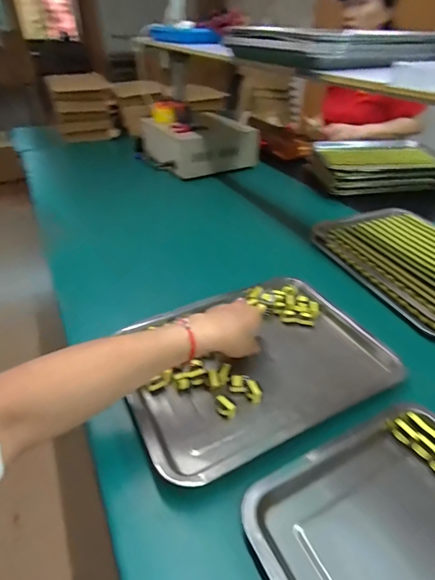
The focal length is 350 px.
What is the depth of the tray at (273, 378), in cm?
52.7
